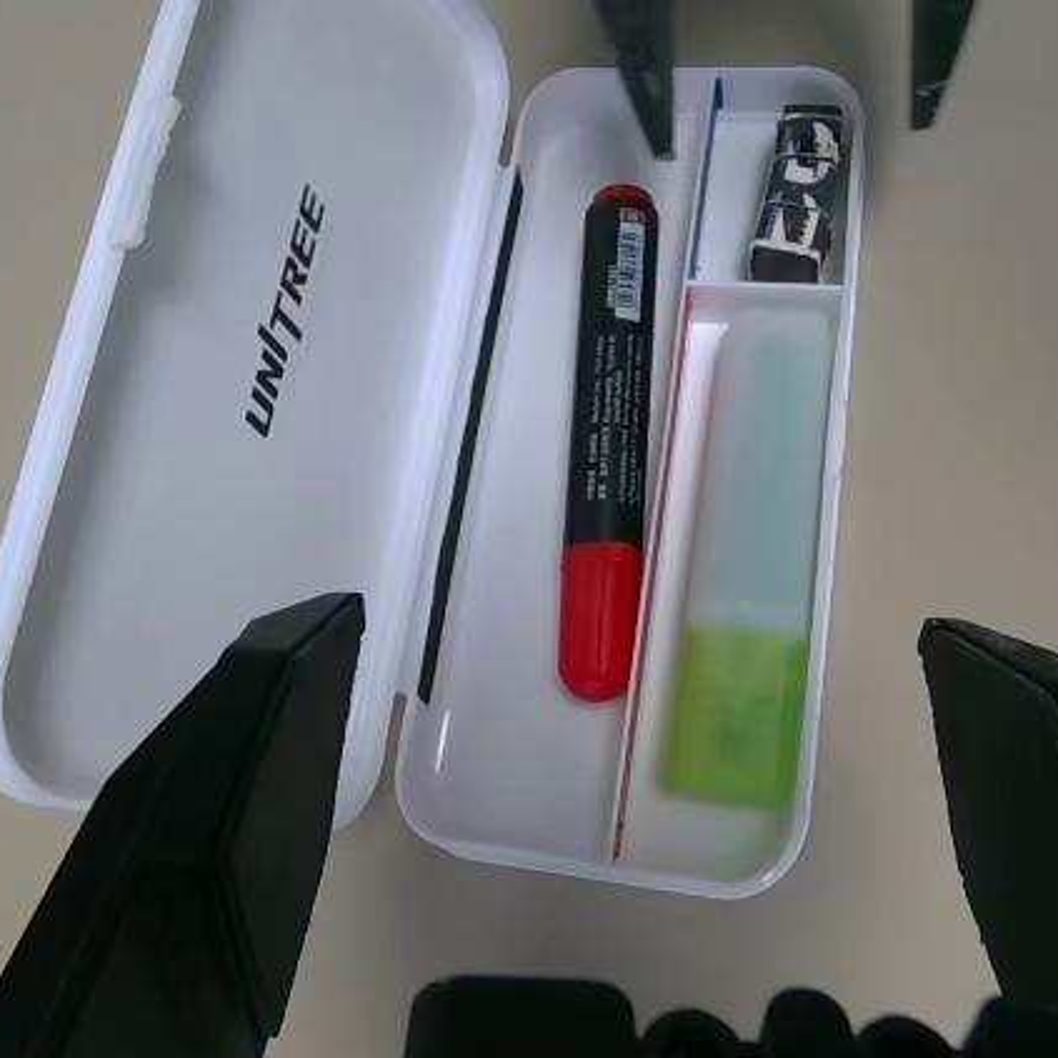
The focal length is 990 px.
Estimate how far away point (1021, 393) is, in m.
0.222
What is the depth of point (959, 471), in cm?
21.9
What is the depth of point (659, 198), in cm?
25.2
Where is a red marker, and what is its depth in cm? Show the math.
Pixel: (601, 589)
Endpoints: (572, 441), (647, 444)
Span in the image = √((647 - 572)² + (444 - 441)²) = 75 px
Actual span ≈ 1.7 cm
Depth = focal length · actual span / span in the image = 990 · 1.7 / 75 = 22.4 cm
